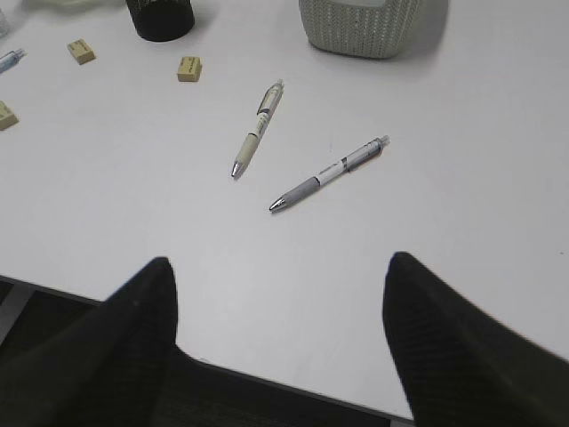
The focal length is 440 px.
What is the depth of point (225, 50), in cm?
53.7
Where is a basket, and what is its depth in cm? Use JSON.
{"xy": [370, 31], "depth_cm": 47.7}
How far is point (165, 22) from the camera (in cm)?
54.0
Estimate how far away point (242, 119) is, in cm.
46.5
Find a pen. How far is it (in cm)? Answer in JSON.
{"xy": [372, 149], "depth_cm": 42.4}
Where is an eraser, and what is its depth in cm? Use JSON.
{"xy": [190, 64], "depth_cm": 50.6}
